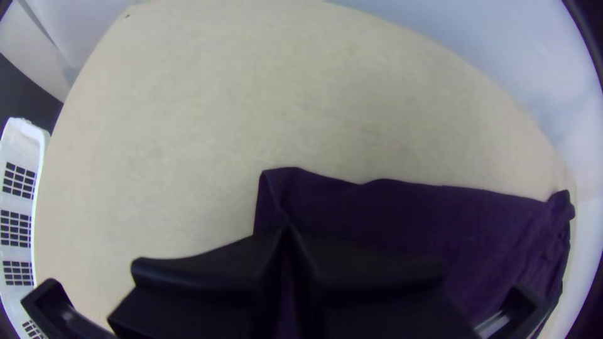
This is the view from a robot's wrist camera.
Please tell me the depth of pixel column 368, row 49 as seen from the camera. 6.1 inches.
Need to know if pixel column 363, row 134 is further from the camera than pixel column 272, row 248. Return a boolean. True
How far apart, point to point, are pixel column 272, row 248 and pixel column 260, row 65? 5.2 inches.
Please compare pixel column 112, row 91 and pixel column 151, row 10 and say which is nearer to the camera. Pixel column 112, row 91.
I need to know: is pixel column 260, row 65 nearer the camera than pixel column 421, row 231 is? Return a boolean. False
